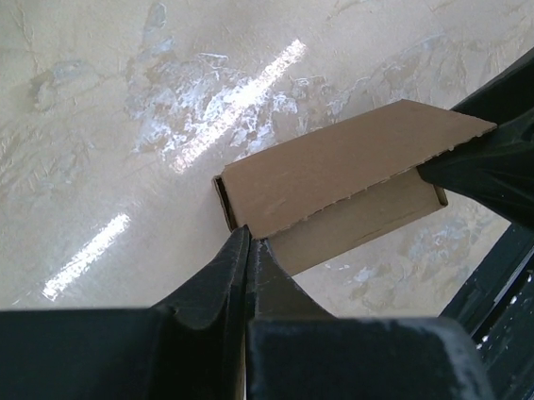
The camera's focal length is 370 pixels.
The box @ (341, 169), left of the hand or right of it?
Right
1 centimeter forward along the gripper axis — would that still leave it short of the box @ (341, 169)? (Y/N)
Y
